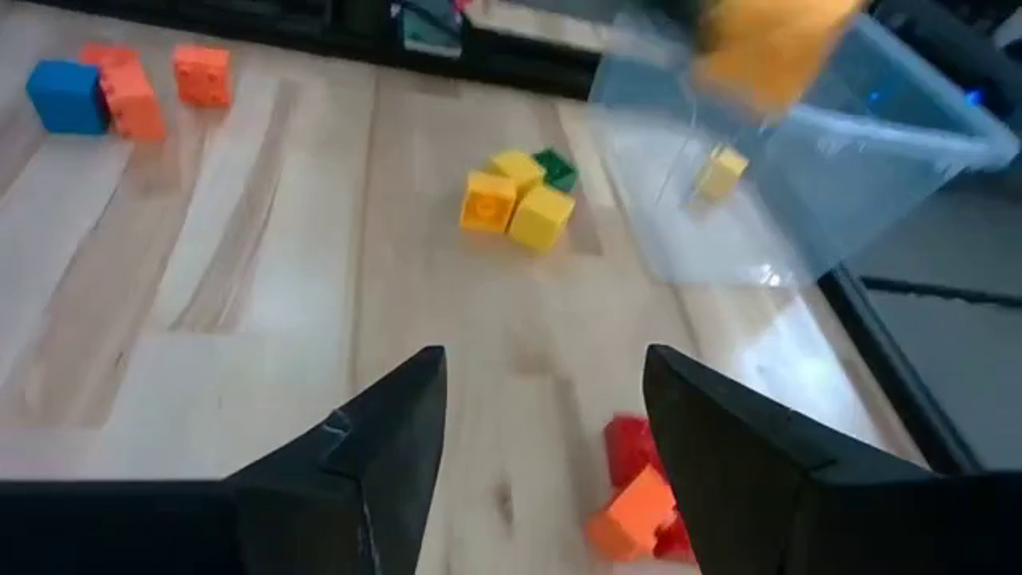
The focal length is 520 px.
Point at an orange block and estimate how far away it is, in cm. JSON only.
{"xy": [200, 63], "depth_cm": 34.0}
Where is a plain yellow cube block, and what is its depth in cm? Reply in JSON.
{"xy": [516, 165], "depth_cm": 35.8}
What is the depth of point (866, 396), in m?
0.347
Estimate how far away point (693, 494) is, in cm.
8.6
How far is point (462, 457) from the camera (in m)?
0.250
